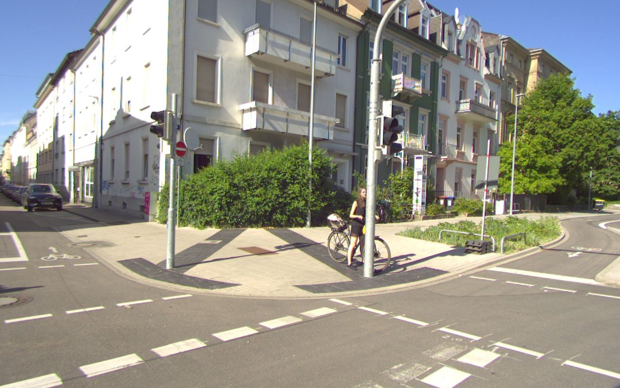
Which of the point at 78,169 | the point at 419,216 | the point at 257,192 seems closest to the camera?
the point at 257,192

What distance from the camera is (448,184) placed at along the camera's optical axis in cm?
3414

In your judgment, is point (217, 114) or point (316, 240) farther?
point (217, 114)

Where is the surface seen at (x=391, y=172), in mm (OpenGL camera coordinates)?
(5575, 1420, -28436)

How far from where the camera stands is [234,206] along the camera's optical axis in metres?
14.8

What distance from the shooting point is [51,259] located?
865 cm

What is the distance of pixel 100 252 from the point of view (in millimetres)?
10076

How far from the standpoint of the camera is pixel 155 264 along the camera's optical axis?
28.1 feet

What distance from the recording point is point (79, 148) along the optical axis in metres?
32.0

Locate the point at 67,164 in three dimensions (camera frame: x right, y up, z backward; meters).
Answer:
(-22.46, 2.61, -36.26)

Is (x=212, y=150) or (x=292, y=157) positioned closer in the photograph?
(x=292, y=157)

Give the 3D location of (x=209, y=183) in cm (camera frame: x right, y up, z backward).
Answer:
(-378, 38, -1497)

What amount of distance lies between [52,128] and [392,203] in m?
40.9

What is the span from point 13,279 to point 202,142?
481 inches

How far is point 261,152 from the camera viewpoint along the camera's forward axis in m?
17.2

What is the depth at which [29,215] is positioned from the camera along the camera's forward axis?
21.1 m

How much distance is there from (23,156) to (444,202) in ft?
259

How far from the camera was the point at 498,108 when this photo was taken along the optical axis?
4074 centimetres

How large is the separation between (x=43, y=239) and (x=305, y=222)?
29.4ft

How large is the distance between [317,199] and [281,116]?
565cm

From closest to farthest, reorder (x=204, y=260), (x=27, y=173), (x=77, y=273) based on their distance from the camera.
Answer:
(x=77, y=273) < (x=204, y=260) < (x=27, y=173)

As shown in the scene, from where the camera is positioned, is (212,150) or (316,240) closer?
(316,240)

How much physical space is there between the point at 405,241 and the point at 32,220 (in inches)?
656
